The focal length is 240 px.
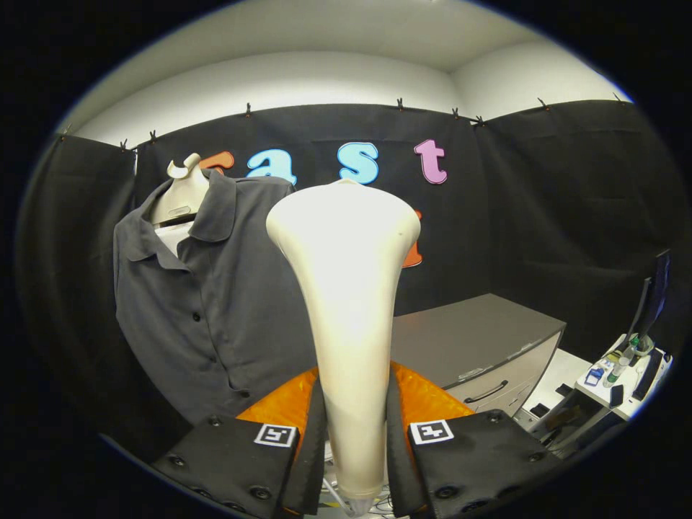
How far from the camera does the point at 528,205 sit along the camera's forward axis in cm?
90.6

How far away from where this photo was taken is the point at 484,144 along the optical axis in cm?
106.8

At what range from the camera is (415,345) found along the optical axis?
0.51 m

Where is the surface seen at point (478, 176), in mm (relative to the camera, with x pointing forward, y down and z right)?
(1216, -605, 815)

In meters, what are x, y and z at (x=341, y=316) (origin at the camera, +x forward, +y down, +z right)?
(0.104, 0.030, -0.002)

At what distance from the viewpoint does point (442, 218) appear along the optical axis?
1.22 m

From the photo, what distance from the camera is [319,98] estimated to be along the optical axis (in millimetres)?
1073

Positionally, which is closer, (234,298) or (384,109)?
(234,298)

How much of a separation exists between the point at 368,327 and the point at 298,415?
0.06 metres

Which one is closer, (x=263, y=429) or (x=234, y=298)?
(x=263, y=429)

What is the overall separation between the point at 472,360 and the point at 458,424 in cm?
44.9

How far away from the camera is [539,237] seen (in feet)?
2.86

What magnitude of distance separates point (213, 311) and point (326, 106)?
1.23m

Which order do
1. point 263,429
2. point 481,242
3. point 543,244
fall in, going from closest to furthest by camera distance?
point 263,429 < point 543,244 < point 481,242

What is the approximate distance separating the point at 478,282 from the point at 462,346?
1.03m

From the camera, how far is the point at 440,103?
3.847 ft

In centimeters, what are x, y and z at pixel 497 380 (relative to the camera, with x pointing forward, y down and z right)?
(38.3, 31.2, 33.9)

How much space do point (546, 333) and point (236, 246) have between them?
2.385 ft

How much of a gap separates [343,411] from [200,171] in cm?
52.8

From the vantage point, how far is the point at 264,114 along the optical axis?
942mm

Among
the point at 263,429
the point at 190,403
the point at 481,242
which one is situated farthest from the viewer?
the point at 481,242

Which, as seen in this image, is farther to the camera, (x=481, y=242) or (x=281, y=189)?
(x=481, y=242)

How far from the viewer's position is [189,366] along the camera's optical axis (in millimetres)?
369
